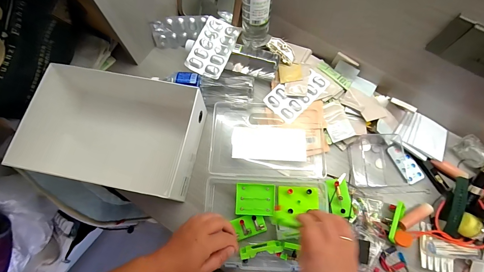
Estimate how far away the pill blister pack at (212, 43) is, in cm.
55.6
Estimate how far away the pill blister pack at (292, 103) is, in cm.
57.2
